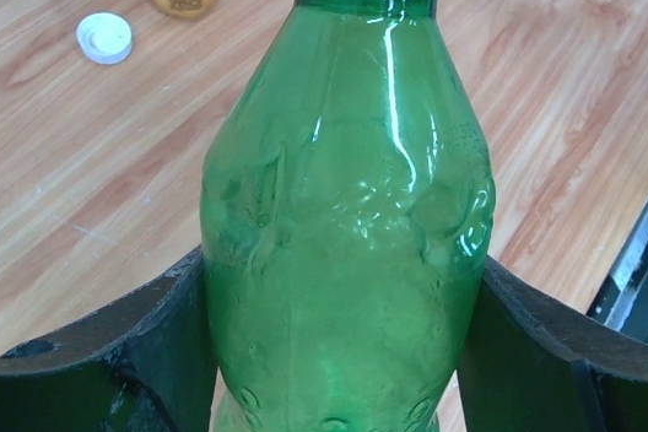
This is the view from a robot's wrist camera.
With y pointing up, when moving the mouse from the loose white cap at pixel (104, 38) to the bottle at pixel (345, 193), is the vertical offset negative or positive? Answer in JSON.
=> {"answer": "negative"}
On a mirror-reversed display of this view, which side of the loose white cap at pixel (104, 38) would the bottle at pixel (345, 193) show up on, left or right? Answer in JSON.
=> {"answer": "left"}
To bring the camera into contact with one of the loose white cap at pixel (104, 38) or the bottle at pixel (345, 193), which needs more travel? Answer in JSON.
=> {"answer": "the loose white cap"}
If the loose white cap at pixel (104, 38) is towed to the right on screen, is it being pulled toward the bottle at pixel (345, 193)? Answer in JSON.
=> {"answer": "yes"}
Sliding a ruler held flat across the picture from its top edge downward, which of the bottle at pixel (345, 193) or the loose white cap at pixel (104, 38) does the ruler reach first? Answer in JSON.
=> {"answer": "the loose white cap"}
